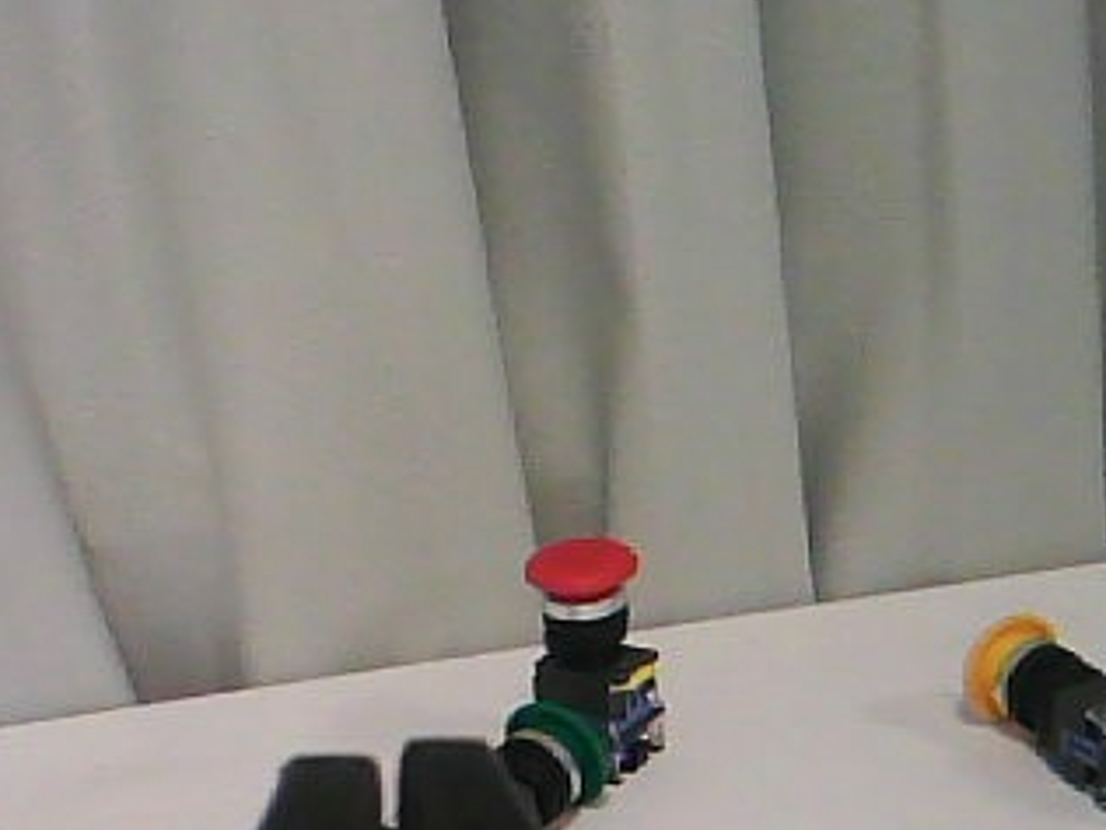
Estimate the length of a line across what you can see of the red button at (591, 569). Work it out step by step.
Physical span ~ 3.6 cm
Edge pixels: (526, 569), (635, 569)
Apparent span = 635 - 526 = 109 px
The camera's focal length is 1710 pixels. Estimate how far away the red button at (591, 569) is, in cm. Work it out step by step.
Distance = focal length * physical span / apparent span = 1710 * 3.6 / 109 = 56.5 cm
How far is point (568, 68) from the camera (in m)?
0.604
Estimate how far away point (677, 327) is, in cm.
62.9
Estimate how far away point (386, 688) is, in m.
0.663
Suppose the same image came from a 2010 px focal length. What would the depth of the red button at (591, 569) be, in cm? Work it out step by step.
Distance = focal length * physical span / apparent span = 2010 * 3.6 / 109 = 66.4 cm
